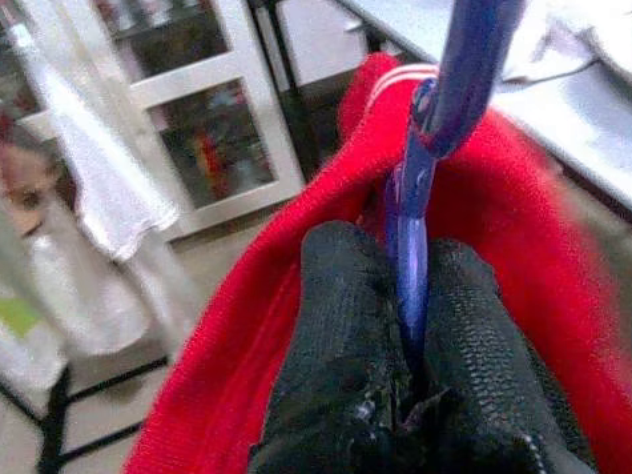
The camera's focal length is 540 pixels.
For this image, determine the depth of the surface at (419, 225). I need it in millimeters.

Maybe 84 millimeters.

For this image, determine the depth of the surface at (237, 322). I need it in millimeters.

Maybe 108 millimeters.

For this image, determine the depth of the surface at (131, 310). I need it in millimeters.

Maybe 934 millimeters.

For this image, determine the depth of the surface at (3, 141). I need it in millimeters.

Maybe 640 millimeters.

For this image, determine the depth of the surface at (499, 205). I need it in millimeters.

Maybe 99 millimeters.

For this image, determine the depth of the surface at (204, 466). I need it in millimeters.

Maybe 107 millimeters.

